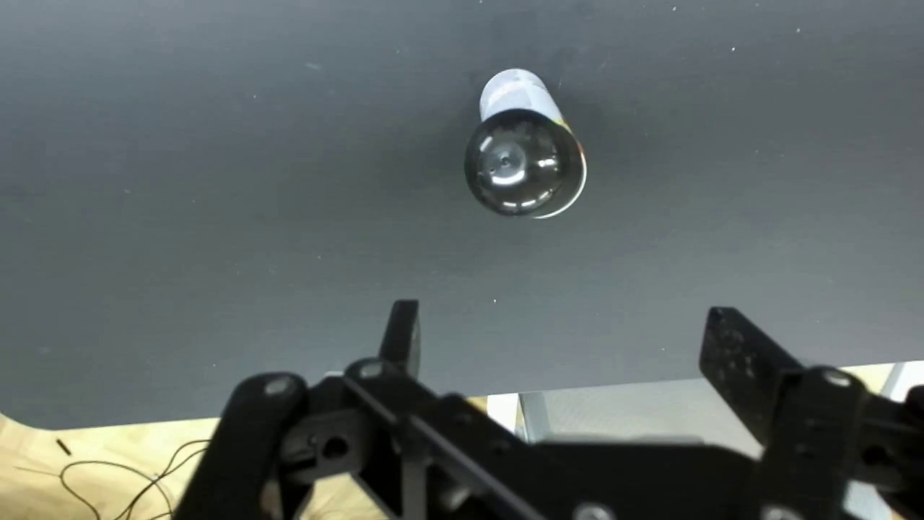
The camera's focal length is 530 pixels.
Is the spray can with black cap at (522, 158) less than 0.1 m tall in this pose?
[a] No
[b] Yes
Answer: [a] No
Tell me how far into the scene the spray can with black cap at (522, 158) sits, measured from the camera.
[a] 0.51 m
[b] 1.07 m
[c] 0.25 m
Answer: [c] 0.25 m
